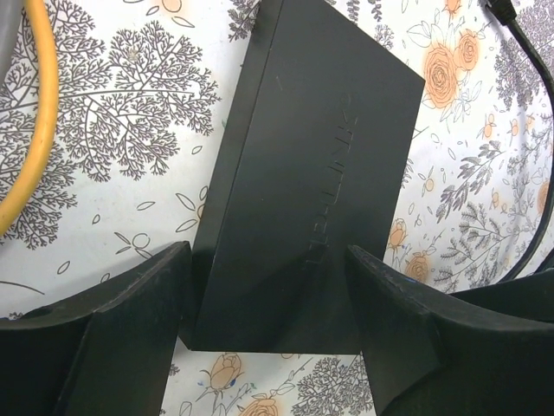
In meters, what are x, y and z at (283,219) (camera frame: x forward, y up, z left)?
(0.146, -0.004, -0.006)

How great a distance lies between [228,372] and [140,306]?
94 millimetres

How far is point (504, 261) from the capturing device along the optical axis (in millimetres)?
316

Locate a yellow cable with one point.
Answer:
[39,113]

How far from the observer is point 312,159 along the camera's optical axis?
0.497 ft

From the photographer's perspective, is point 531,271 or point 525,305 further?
point 531,271

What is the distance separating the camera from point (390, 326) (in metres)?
0.092

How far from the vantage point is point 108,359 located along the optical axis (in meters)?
0.076

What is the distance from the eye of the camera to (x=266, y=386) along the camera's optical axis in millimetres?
183

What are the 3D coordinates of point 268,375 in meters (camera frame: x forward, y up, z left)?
(0.183, -0.089, 0.001)

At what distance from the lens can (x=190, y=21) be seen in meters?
0.144

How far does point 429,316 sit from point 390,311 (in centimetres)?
2.0

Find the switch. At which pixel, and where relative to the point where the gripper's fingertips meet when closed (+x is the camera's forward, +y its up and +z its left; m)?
(320, 147), offset (0.004, 0.046, -0.024)

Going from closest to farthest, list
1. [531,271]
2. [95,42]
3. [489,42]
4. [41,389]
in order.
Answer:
[41,389] → [95,42] → [489,42] → [531,271]

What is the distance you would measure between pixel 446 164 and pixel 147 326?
0.778 ft

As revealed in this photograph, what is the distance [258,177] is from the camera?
13.8 centimetres

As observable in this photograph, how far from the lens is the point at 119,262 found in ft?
0.453

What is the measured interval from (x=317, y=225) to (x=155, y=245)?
7.2cm

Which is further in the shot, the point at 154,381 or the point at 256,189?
the point at 256,189
